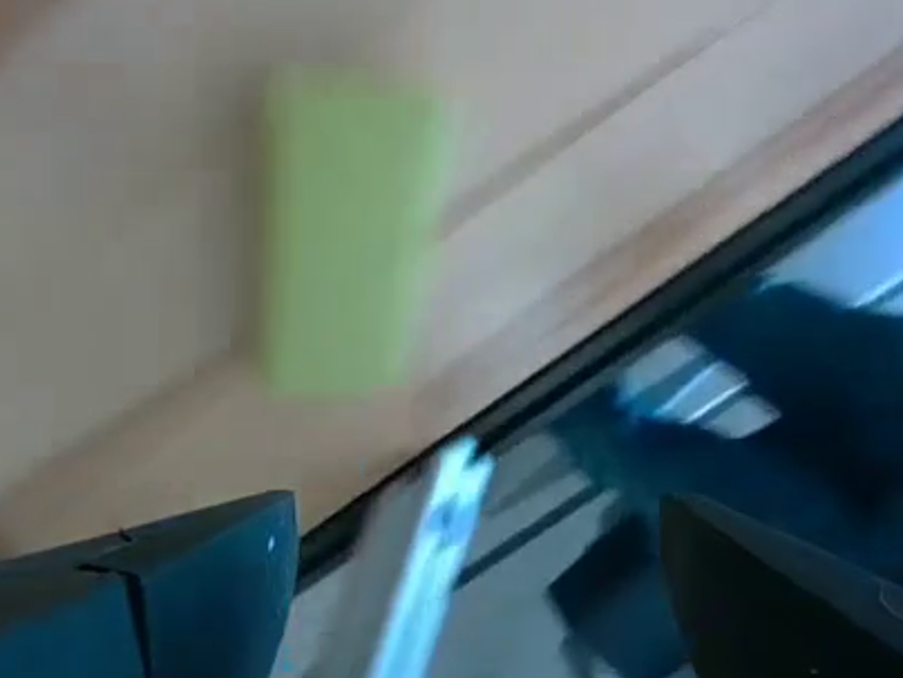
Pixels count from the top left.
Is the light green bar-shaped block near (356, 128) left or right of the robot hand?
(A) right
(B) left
(B) left
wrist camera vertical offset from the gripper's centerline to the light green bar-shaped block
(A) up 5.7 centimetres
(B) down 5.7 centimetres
(A) up 5.7 centimetres
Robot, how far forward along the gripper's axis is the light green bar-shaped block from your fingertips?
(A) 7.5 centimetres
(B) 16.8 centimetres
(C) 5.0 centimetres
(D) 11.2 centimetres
(C) 5.0 centimetres
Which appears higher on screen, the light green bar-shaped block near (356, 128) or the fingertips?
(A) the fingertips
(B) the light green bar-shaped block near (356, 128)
(B) the light green bar-shaped block near (356, 128)
